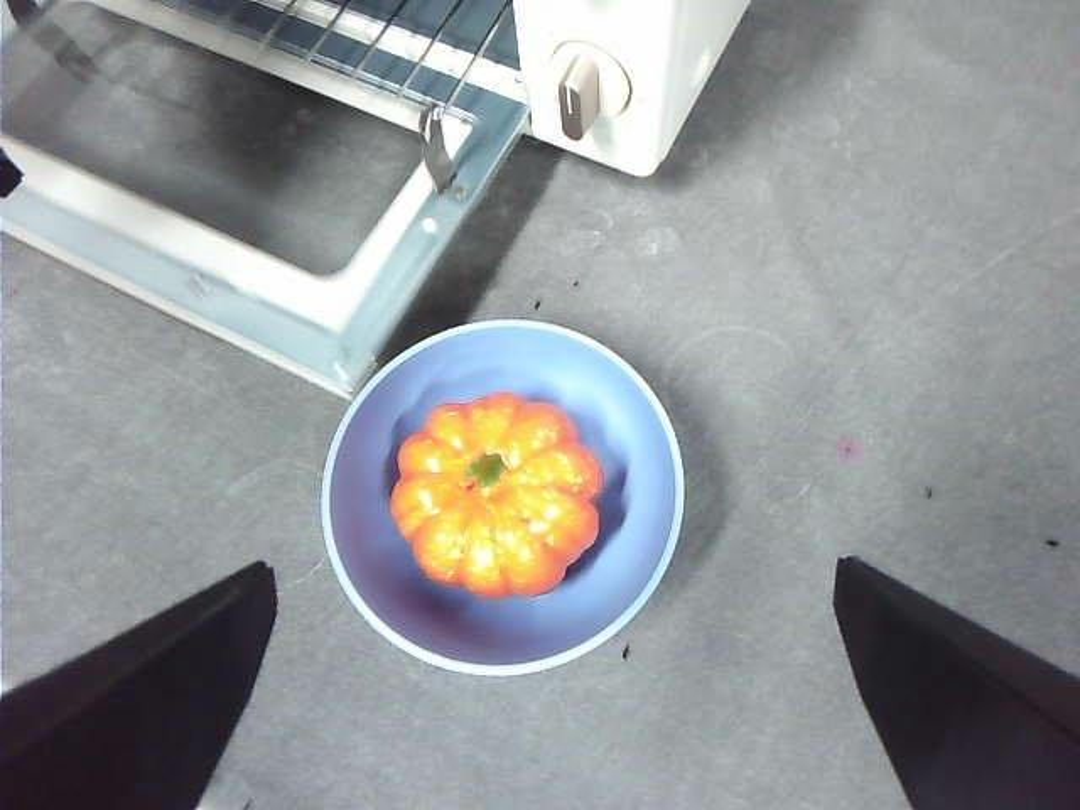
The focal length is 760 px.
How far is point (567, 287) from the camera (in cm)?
37.4
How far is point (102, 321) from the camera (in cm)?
37.8
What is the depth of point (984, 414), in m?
0.34
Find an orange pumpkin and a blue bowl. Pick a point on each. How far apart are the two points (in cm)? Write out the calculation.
Orange pumpkin: pixel (496, 488), depth ≈ 28.3 cm
Blue bowl: pixel (459, 631), depth ≈ 29.0 cm
Gap across the image ≈ 5.7 cm
Depth gap = 29.0 - 28.3 = 0.7 cm
Total distance = √(gap across the image² + depth gap²) = √(5.7² + 0.7²) = 5.7 cm
